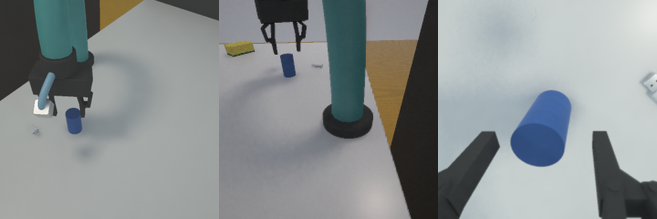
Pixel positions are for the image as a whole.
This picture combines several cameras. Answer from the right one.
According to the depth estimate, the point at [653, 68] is 12.5 cm from the camera.
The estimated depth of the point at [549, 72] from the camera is 14.7 cm.
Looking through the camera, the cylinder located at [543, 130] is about 10.4 cm away.
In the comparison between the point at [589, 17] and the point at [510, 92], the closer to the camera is the point at [589, 17].
